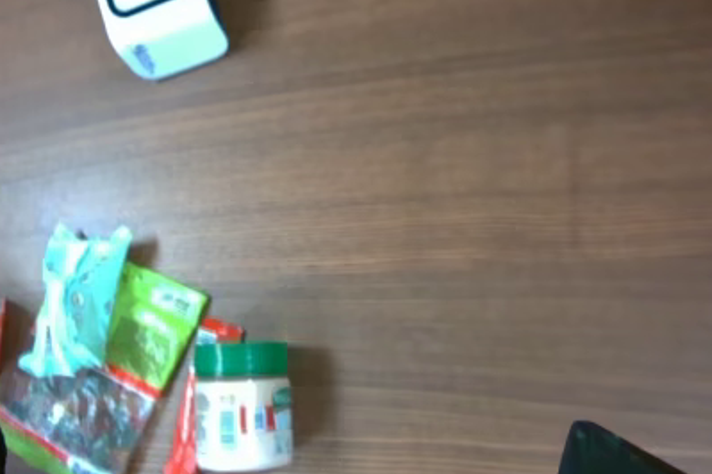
In the photo, the green cap is found to the left of the gripper.
